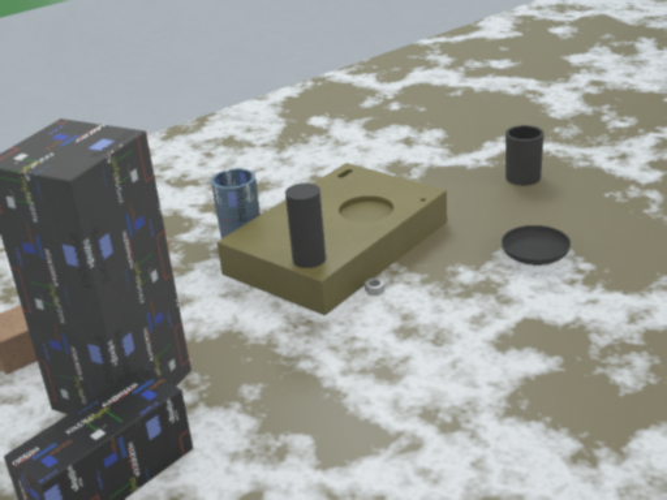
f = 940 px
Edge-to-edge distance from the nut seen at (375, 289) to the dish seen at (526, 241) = 120 millimetres
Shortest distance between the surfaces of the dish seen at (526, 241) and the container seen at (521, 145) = 107 millimetres
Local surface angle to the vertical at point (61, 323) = 0 deg
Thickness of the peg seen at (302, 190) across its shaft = 30 millimetres
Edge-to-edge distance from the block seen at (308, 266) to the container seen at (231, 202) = 6 millimetres
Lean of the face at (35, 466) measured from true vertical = 90 deg
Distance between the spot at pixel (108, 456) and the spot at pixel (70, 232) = 151 millimetres
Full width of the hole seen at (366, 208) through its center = 54 millimetres
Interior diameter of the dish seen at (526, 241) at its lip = 61 millimetres
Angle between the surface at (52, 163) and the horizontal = 0 deg
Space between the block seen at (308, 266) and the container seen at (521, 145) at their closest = 106 millimetres
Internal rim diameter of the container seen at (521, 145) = 34 millimetres
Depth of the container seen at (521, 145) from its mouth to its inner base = 45 millimetres
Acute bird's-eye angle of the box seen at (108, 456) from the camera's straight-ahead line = 44 deg
